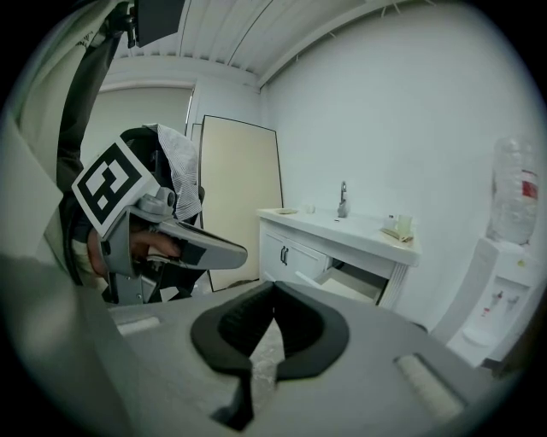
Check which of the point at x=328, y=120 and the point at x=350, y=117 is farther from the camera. the point at x=328, y=120
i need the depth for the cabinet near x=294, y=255 0.755 metres
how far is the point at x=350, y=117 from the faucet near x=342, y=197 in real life 0.646 metres
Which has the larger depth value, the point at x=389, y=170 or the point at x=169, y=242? the point at x=389, y=170
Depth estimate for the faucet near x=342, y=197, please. 0.858 metres
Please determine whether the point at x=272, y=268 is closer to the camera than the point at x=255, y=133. yes
